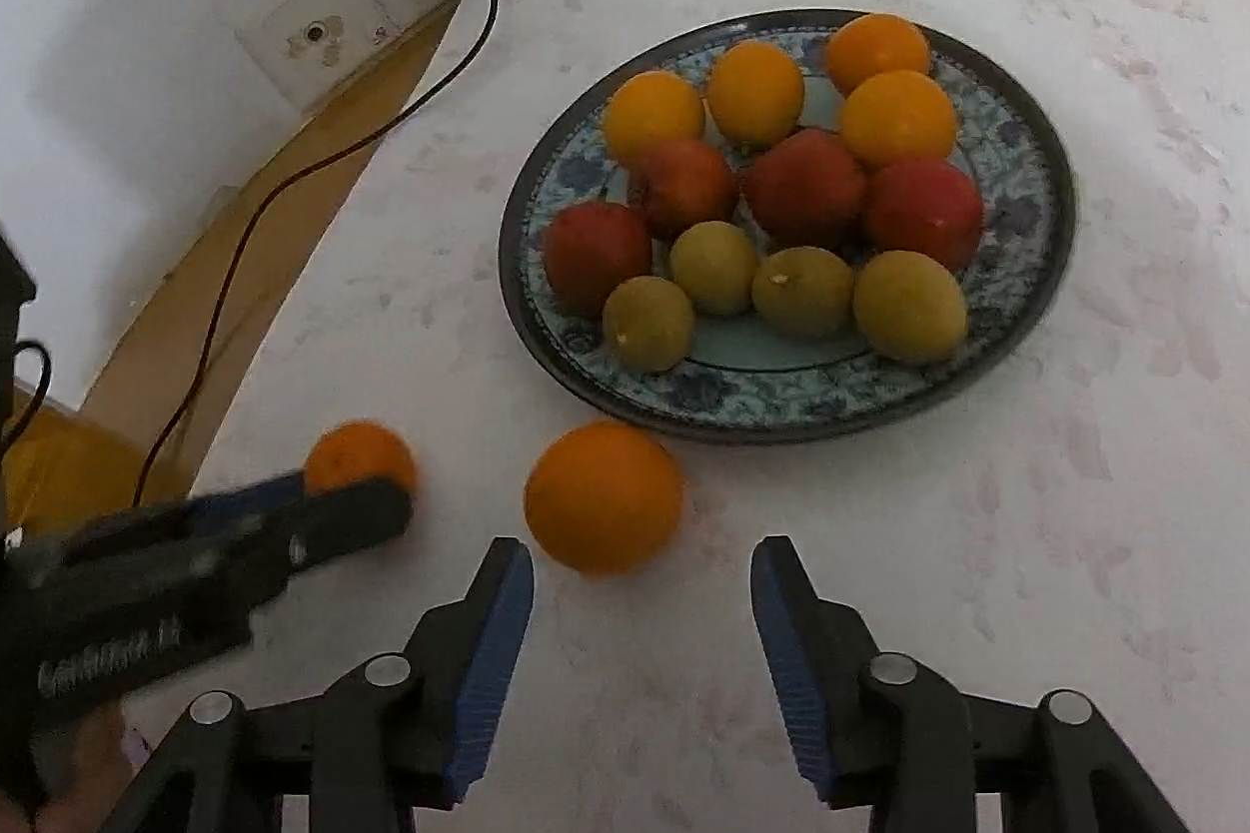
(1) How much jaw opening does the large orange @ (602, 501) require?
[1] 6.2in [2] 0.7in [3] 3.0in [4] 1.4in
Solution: 4
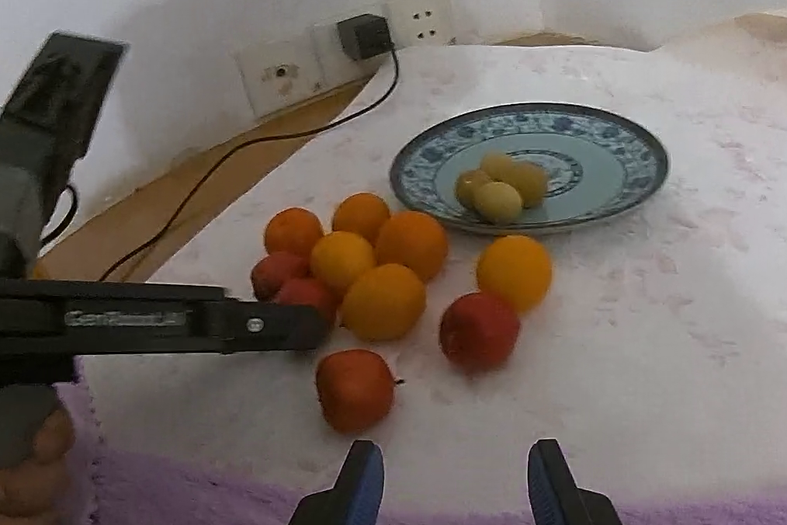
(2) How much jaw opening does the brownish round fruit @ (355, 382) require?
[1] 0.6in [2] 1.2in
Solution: 2
